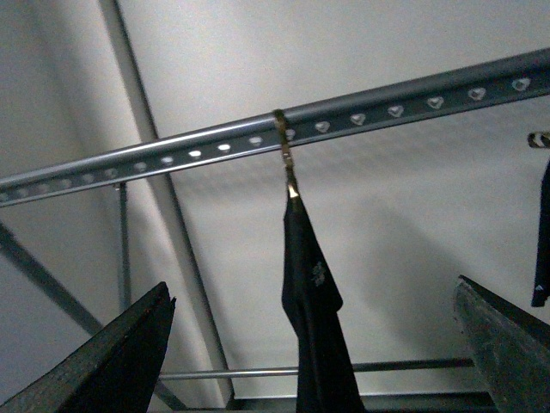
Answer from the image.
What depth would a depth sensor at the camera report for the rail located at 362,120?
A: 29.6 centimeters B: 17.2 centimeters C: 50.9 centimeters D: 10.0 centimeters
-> C: 50.9 centimeters
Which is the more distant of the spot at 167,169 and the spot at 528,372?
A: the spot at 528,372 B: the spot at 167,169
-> B: the spot at 167,169
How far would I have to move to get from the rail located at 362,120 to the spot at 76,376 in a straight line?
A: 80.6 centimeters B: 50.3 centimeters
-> B: 50.3 centimeters
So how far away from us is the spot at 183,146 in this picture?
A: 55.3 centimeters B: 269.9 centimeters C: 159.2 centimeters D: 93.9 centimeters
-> A: 55.3 centimeters
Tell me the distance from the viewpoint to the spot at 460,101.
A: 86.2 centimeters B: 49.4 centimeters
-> B: 49.4 centimeters
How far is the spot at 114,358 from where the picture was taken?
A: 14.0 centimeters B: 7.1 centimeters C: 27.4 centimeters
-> B: 7.1 centimeters
